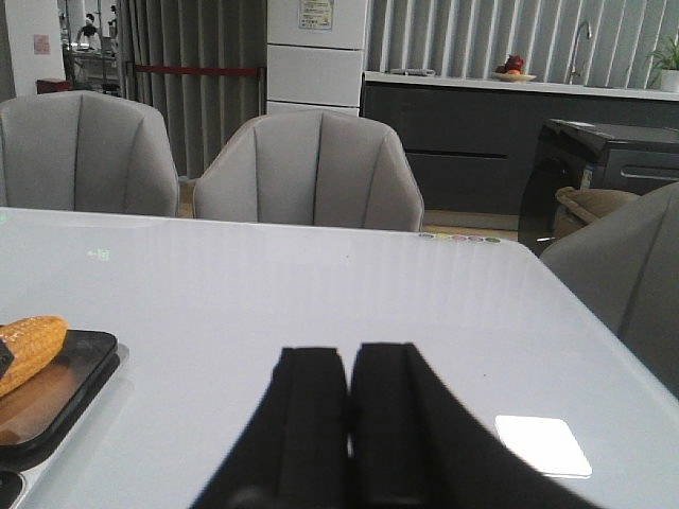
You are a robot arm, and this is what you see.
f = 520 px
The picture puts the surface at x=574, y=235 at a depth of 77.9 cm.
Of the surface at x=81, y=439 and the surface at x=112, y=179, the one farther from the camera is the surface at x=112, y=179.
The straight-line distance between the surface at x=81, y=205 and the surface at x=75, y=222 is 36.1 cm.
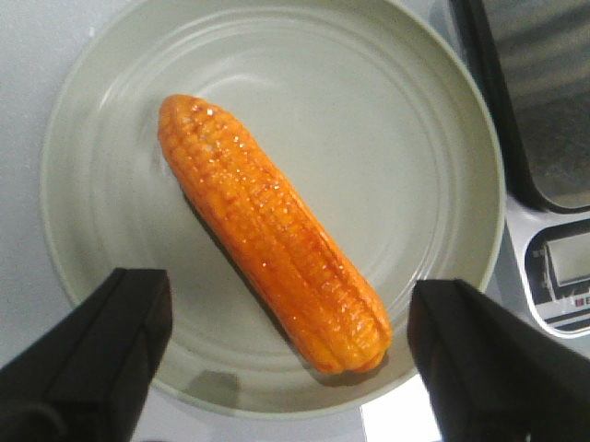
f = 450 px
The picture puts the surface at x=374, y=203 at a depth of 22.2 cm.
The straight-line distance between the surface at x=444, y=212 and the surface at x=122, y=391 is 17.8 cm.
